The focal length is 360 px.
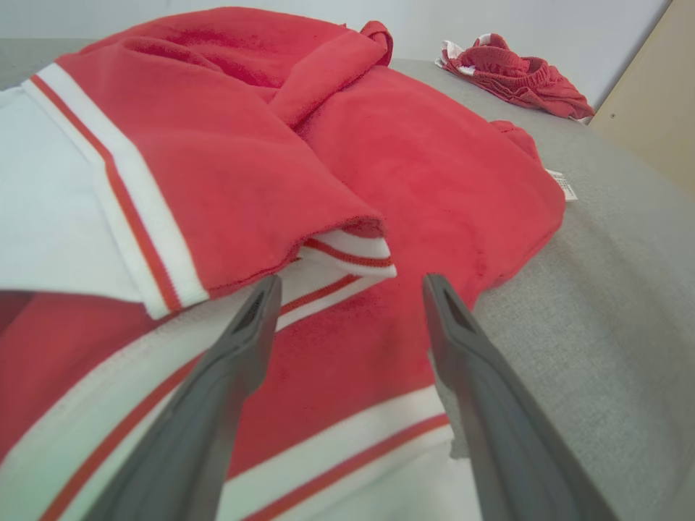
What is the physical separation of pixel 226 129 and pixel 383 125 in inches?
3.84

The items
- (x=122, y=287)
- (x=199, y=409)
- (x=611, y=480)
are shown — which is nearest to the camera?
(x=199, y=409)

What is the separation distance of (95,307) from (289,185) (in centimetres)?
7.3

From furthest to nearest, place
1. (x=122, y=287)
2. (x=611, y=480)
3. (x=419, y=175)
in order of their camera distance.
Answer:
(x=419, y=175)
(x=611, y=480)
(x=122, y=287)

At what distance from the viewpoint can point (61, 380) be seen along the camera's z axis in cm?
9.2

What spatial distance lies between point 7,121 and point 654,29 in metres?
0.98

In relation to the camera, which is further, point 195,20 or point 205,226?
point 195,20

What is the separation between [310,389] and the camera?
109 mm

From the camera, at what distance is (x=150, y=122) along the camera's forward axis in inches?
5.96

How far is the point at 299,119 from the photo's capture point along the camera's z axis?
0.20 metres

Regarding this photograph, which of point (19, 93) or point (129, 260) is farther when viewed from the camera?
point (19, 93)

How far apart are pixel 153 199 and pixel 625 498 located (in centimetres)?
21.0

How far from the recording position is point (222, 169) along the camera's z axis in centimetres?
12.8

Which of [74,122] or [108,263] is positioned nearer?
[108,263]

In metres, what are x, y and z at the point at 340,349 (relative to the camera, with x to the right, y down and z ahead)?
(-0.002, 0.031, 0.121)

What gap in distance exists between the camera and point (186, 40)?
21.0 centimetres

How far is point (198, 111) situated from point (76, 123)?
2.08 inches

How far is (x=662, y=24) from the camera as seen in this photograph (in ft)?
2.12

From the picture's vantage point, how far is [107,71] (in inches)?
6.41

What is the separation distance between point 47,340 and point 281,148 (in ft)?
0.34

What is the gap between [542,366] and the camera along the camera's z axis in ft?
0.51

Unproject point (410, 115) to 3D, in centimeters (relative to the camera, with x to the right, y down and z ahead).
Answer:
(4.1, -9.5, 23.1)

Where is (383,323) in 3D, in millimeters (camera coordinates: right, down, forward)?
(13, 24, 130)
